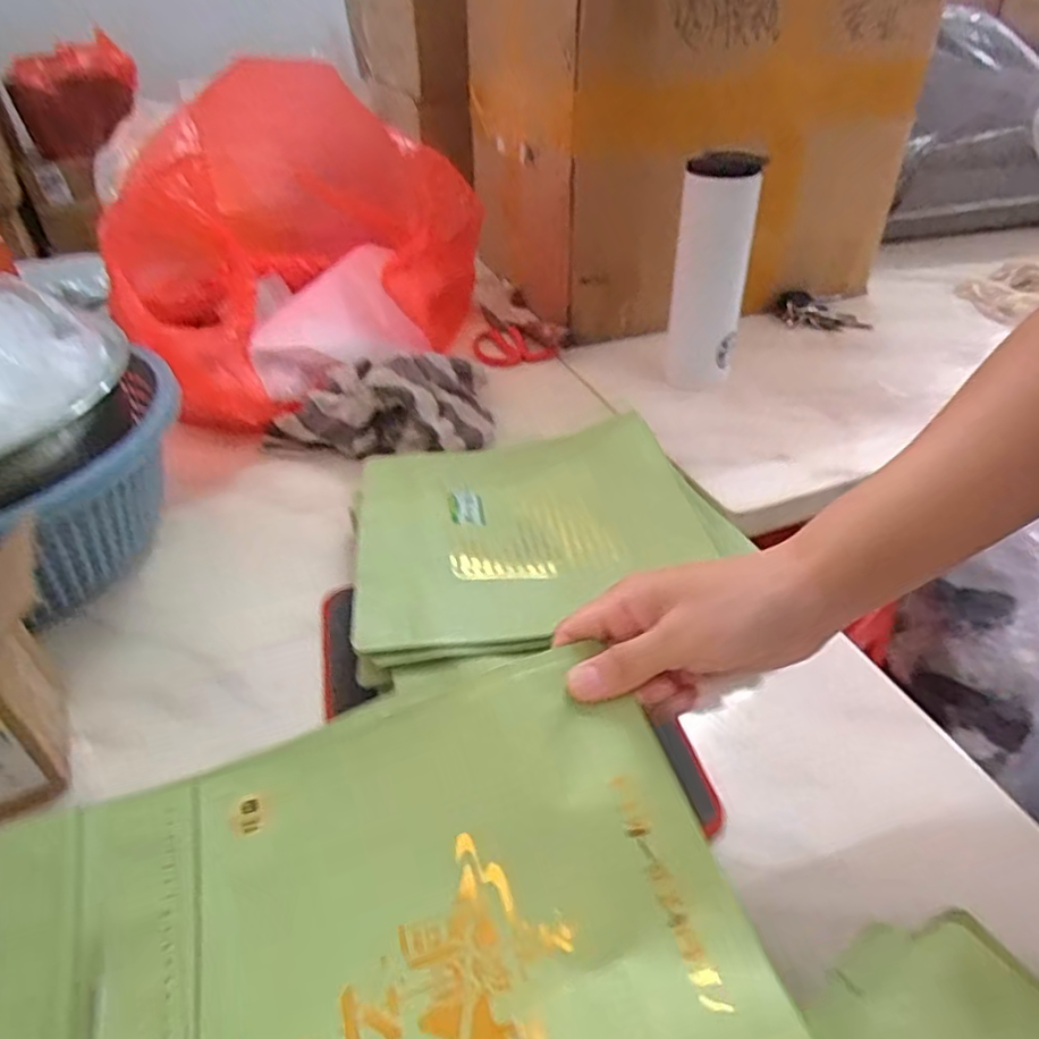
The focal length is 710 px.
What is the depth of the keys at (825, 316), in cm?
87.8
